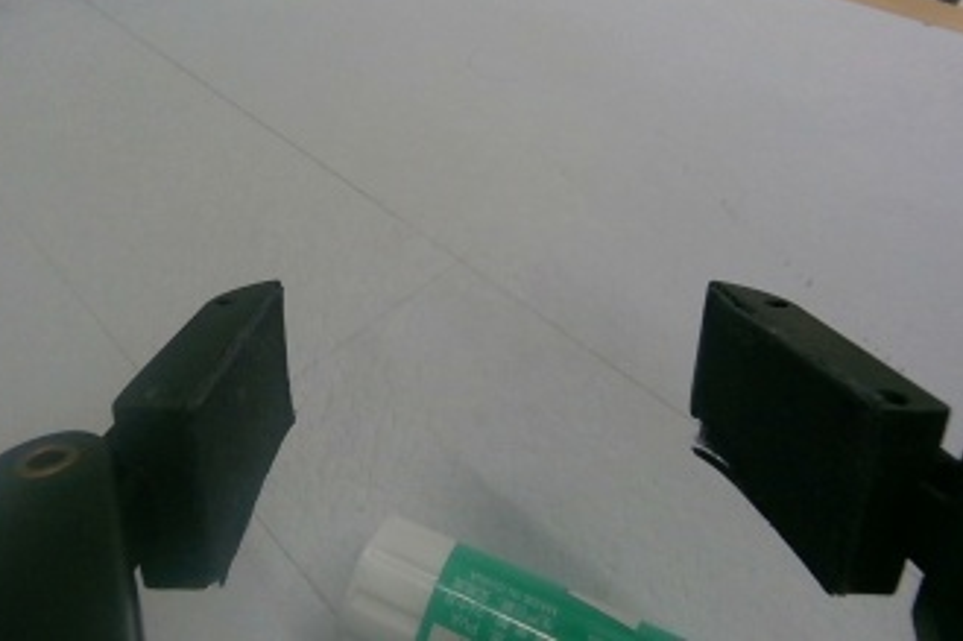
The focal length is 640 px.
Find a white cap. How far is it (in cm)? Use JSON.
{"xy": [408, 551], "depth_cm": 11.5}
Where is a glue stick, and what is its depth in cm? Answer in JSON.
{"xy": [434, 589], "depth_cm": 11.1}
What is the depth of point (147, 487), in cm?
6.7
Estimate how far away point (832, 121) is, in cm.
26.4
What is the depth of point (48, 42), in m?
0.297
